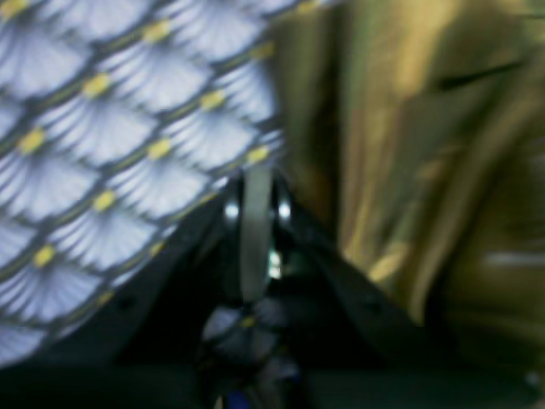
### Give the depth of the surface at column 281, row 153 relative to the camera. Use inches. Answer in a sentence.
The camera sees the surface at column 281, row 153 at a depth of 4.6 inches.

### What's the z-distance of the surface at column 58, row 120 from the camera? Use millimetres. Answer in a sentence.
The surface at column 58, row 120 appears at a camera distance of 91 millimetres.

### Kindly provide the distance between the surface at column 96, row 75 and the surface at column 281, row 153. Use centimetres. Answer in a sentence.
The actual distance between the surface at column 96, row 75 and the surface at column 281, row 153 is close to 6.6 centimetres.

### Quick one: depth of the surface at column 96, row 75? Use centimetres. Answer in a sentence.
The depth of the surface at column 96, row 75 is 9.3 centimetres.

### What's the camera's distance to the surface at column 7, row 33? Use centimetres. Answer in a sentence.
The depth of the surface at column 7, row 33 is 8.2 centimetres.

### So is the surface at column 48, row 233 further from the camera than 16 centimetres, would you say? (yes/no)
No

